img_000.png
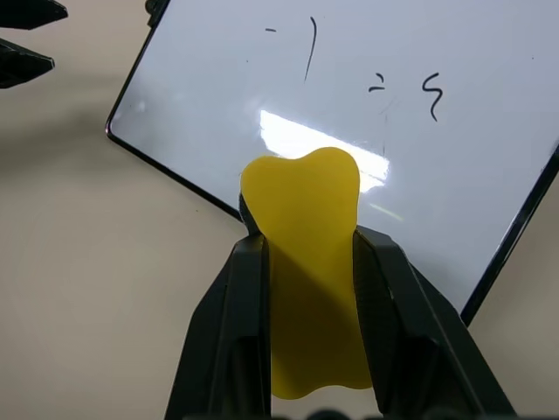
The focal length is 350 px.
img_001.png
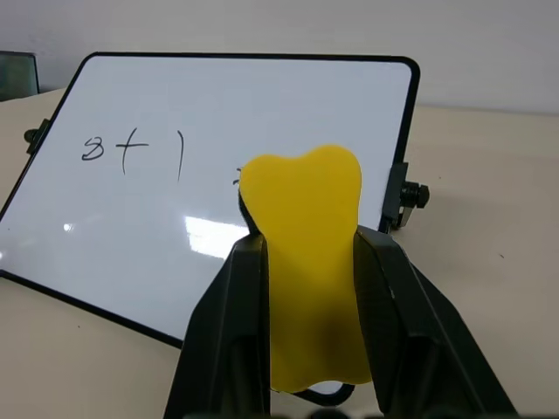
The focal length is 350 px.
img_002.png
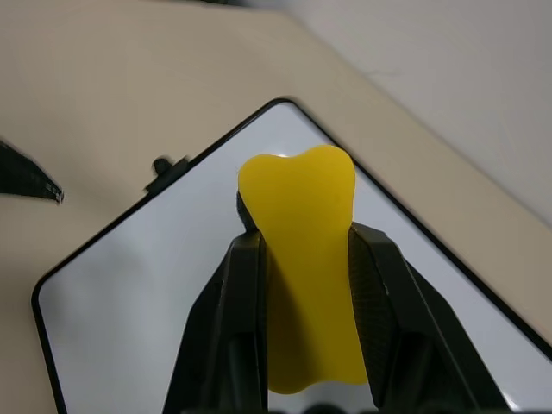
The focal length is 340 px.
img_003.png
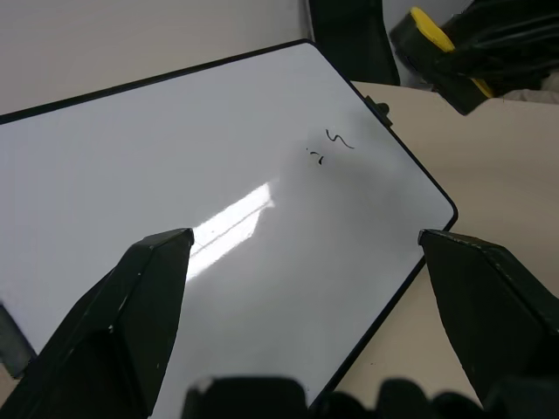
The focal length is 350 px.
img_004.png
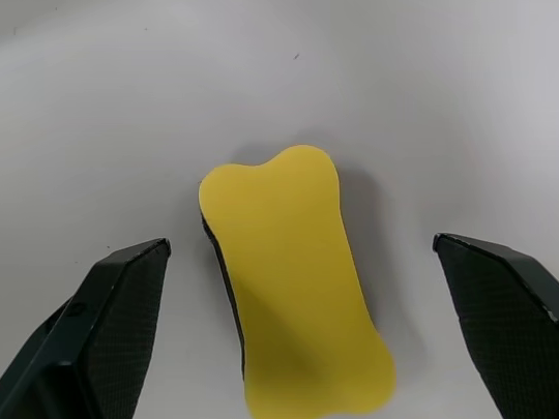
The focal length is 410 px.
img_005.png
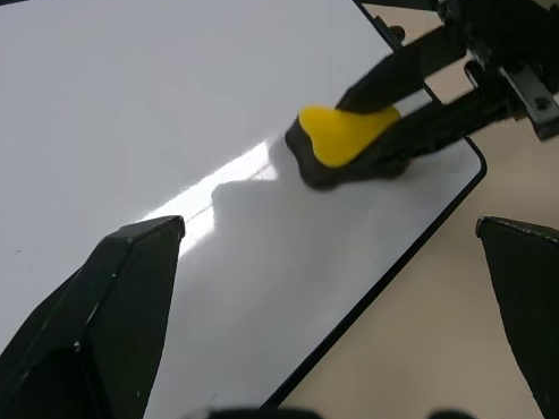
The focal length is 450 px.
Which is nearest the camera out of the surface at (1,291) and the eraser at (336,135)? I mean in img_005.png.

The surface at (1,291).

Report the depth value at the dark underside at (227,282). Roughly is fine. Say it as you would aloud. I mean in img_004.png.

Four inches.

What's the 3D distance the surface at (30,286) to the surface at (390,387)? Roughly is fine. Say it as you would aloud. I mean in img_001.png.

Ten inches.

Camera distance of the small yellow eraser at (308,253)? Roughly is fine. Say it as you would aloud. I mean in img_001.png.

Four inches.

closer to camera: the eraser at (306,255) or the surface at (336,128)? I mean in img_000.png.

The eraser at (306,255).

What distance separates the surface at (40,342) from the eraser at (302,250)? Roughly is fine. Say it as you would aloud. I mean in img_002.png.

Seven inches.

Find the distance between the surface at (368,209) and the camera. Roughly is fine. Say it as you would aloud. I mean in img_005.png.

Nine inches.

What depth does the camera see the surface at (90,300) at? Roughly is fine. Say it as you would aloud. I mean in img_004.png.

Three inches.

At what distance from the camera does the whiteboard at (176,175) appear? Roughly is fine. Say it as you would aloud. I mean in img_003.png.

Seven inches.

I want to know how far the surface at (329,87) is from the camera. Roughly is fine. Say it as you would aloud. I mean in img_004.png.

Five inches.

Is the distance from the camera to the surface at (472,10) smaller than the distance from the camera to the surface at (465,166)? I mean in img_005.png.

Yes.

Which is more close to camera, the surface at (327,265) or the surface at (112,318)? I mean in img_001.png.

The surface at (327,265).

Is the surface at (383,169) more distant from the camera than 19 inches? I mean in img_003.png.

No.

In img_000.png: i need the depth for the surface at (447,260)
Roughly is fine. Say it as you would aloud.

Seven inches.

